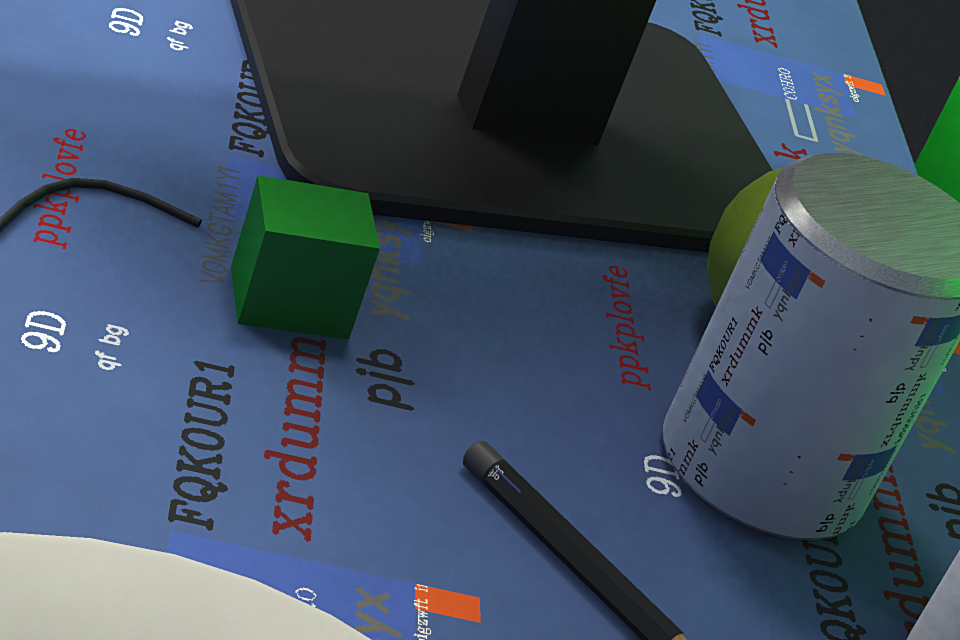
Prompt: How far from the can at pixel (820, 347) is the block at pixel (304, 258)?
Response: distance from the block at pixel (304, 258) to the can at pixel (820, 347) is roughly 0.168 m

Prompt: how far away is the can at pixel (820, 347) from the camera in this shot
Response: Judging by eye, the can at pixel (820, 347) is 0.632 m from the camera.

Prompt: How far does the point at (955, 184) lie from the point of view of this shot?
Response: Judging by eye, the point at (955, 184) is 1.775 m from the camera.

